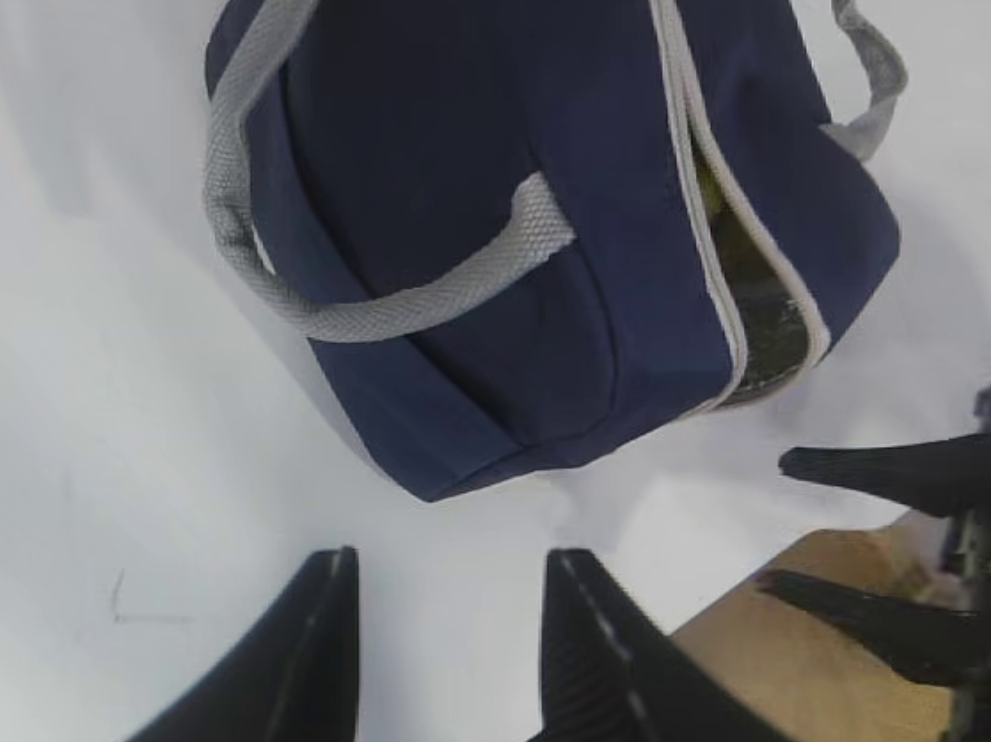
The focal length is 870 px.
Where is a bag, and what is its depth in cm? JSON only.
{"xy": [556, 221], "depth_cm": 22.2}
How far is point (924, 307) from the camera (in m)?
0.555
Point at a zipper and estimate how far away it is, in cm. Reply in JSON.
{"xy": [668, 43], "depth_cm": 23.8}
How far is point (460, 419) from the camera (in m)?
0.312
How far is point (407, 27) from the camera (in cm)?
24.1
